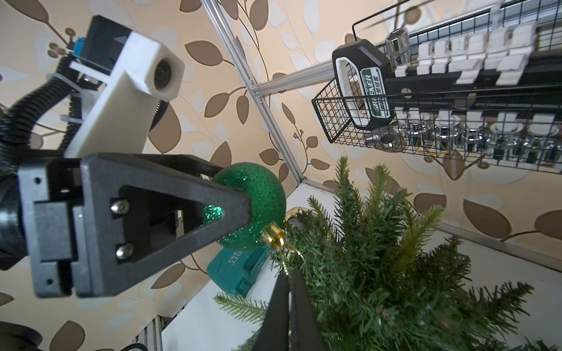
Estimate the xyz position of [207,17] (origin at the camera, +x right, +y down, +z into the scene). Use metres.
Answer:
(-0.247, -0.469, 0.637)

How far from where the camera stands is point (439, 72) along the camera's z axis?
0.195 meters

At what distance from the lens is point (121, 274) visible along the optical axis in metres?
0.099

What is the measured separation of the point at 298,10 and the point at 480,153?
0.437 metres

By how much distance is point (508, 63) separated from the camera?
0.151 meters

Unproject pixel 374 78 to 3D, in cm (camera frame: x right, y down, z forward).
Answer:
(11.7, -11.3, 25.3)

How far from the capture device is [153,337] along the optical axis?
64.8 cm

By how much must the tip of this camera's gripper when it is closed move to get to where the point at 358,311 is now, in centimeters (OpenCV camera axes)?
(5.1, 4.0, 4.2)

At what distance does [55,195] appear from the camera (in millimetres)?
98

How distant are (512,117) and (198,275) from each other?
913 mm

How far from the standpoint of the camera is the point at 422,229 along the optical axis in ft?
0.554

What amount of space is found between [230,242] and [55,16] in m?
0.711

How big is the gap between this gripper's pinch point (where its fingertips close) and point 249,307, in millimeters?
121

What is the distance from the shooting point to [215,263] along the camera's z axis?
69.9 cm

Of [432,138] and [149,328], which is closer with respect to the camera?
[432,138]

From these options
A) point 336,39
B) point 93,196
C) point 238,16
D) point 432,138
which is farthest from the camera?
point 238,16

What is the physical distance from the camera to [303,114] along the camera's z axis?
657 millimetres

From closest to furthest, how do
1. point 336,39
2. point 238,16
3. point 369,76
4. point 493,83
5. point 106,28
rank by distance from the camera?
1. point 106,28
2. point 493,83
3. point 369,76
4. point 336,39
5. point 238,16

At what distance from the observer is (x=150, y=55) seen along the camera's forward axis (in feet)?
0.417

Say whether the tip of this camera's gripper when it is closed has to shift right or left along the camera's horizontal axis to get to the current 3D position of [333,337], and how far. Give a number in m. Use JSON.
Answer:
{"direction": "right", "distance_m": 0.036}

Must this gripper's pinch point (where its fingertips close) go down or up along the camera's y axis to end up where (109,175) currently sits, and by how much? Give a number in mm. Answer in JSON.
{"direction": "up", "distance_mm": 50}

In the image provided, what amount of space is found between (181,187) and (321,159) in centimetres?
68.0

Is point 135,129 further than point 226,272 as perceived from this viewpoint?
No

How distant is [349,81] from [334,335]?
0.287 metres

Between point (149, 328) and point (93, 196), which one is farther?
point (149, 328)

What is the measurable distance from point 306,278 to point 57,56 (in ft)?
2.393

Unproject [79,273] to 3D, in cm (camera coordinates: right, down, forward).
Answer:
(-10.2, 4.7, 9.8)
